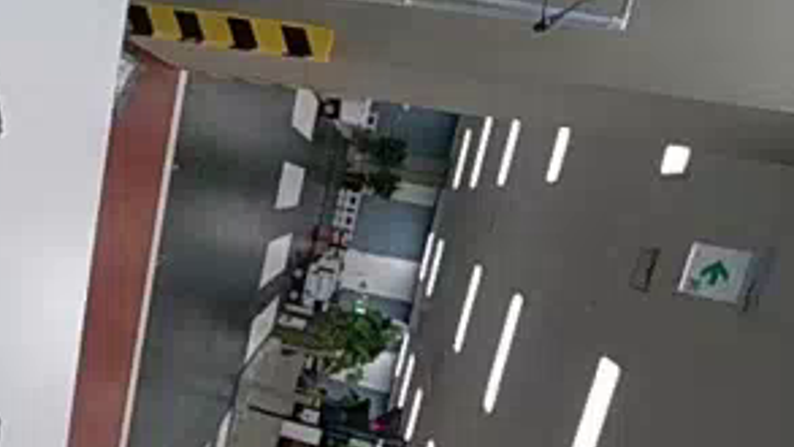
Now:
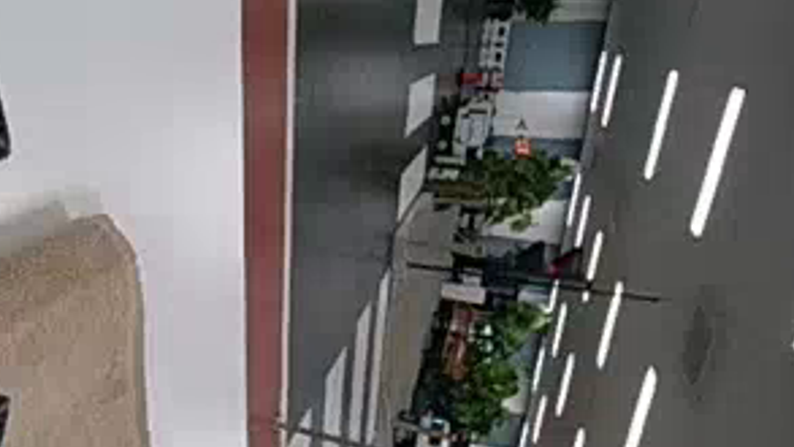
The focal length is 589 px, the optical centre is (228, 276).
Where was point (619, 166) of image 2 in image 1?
[437, 335]
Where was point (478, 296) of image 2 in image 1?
[314, 437]
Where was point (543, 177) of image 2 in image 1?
[376, 335]
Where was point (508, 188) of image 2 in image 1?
[346, 342]
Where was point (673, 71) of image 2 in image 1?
[478, 264]
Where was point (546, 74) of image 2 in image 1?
[386, 242]
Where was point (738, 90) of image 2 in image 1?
[519, 295]
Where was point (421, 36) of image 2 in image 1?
[282, 202]
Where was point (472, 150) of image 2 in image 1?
[319, 303]
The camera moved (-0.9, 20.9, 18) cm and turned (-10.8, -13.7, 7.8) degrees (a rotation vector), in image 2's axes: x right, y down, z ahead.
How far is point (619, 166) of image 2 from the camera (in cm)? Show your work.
In image 1: (437, 335)
Lens distortion: small
With the camera's turn undone = (437, 335) rotated by (10.8, 13.7, -7.8) degrees = (614, 181)
Disparity in y = 181 - 166 = 15 px
Pixels from centre = 181 - 276 = -95 px
Depth = (focal length * move down - pixels from centre * move ahead) / disparity = (589 * 20.9 - (-95) * 18) / 15 = (12310.1 - (-1710)) / 15 = 14020.1 / 15 = 934.7 cm
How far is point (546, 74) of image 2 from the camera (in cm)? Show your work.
In image 1: (386, 242)
Lens distortion: small
With the camera's turn undone = (386, 242) rotated by (10.8, 13.7, -7.8) degrees = (544, 83)
Disparity in y = 83 - 74 = 9 px, too small to triangulate
Depth by eye ≈ 1313.0 cm
